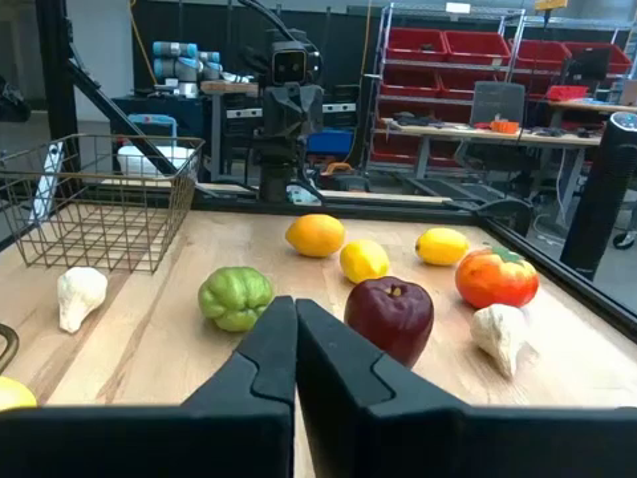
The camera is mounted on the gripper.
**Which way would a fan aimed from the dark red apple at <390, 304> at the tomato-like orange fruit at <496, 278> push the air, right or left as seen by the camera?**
Right.

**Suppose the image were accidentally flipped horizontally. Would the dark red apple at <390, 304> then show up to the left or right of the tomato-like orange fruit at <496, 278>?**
Right.

